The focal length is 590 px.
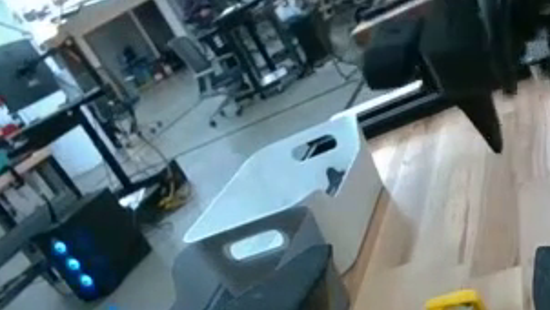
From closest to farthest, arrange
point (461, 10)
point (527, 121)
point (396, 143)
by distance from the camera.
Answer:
point (461, 10), point (527, 121), point (396, 143)

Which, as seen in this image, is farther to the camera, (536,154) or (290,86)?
(290,86)

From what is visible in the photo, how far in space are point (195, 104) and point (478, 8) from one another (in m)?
5.22

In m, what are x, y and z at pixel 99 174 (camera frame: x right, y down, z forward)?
(-1.266, 0.149, 4.700)

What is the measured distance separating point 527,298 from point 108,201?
11.814 feet

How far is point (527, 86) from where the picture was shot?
0.67m

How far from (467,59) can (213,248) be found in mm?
301

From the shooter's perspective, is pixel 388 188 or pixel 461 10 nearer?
pixel 461 10

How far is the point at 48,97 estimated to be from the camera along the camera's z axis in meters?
4.09

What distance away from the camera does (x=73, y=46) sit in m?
5.04

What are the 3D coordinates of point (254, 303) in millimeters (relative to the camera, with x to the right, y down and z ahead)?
(-3, 20, 81)

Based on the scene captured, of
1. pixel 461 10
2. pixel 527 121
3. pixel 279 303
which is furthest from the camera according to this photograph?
pixel 527 121

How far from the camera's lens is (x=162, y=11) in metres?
5.32

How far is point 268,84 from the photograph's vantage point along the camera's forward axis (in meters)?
5.50

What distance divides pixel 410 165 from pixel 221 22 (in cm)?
481.0

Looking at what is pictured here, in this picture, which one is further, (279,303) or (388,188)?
(388,188)

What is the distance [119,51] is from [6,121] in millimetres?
1369

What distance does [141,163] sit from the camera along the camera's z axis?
5.07 meters

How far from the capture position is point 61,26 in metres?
5.04

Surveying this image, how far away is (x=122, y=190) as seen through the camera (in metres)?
4.60

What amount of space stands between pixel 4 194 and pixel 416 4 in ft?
9.94

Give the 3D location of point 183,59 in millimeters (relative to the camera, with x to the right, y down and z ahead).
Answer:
(-761, -825, 5409)

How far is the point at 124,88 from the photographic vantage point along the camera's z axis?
5222 millimetres
